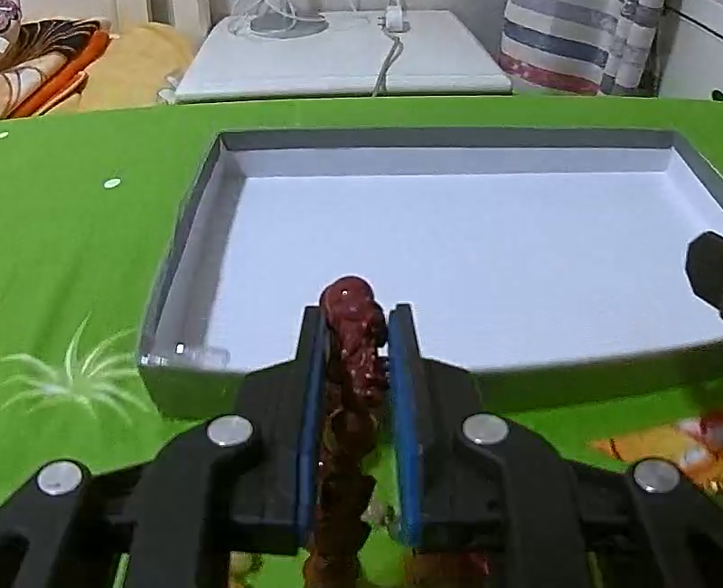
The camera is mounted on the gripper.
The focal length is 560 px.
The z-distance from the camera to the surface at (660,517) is 60 mm.
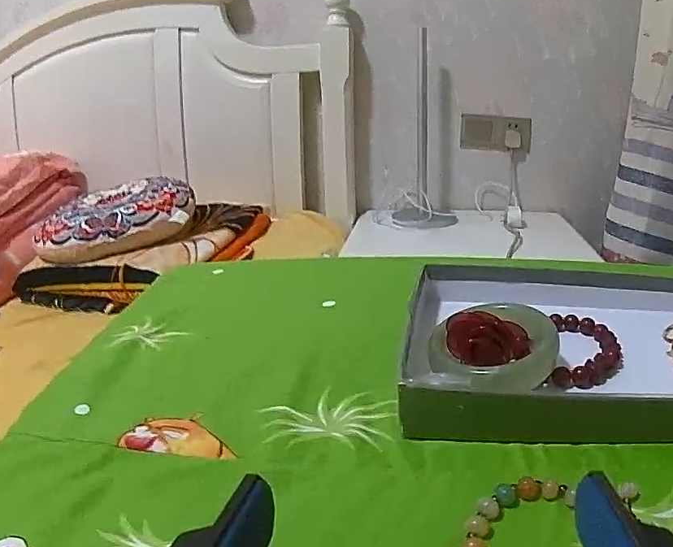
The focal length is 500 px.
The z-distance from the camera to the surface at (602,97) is 1083 mm.
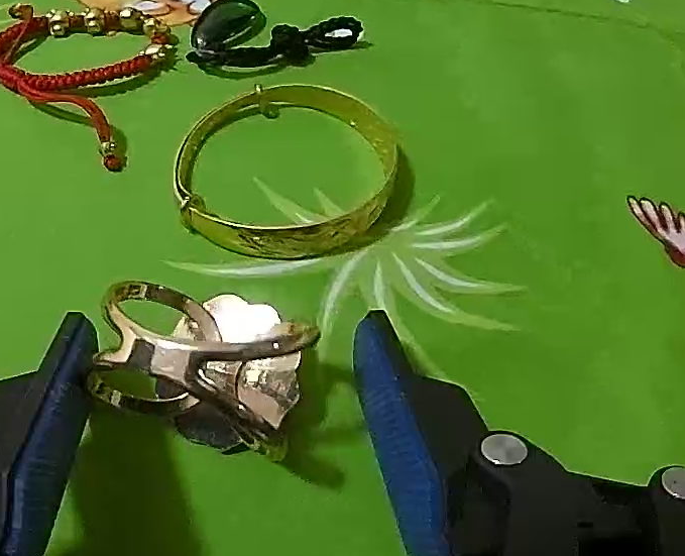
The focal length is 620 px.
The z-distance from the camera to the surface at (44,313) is 131 mm.
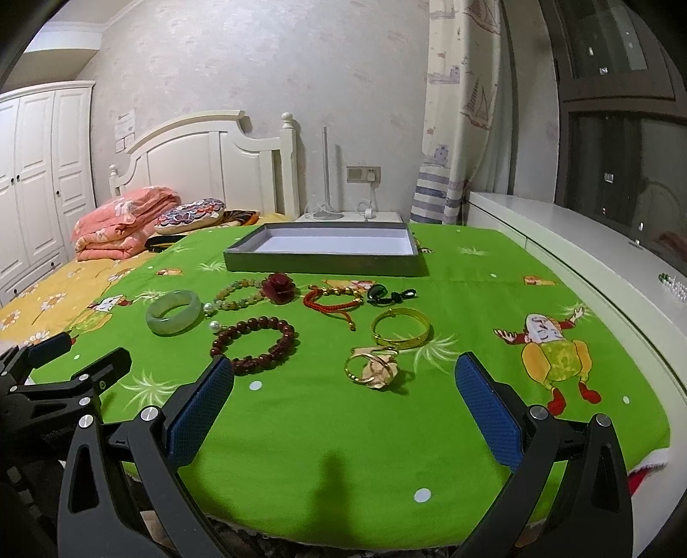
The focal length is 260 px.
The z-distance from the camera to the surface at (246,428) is 161 mm.
